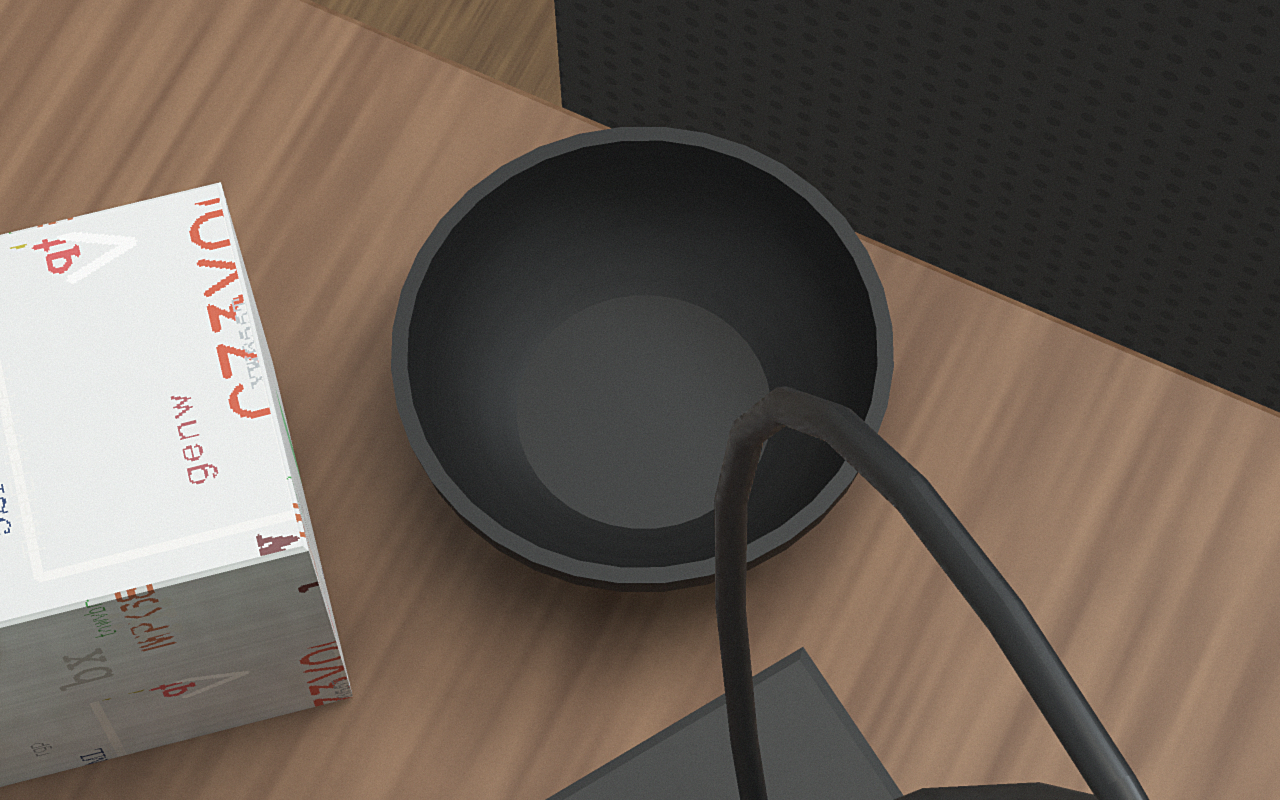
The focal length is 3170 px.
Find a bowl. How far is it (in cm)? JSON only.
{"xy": [634, 352], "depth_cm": 61.5}
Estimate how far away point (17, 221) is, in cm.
63.2
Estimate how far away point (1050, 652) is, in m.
0.267
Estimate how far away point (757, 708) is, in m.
0.467
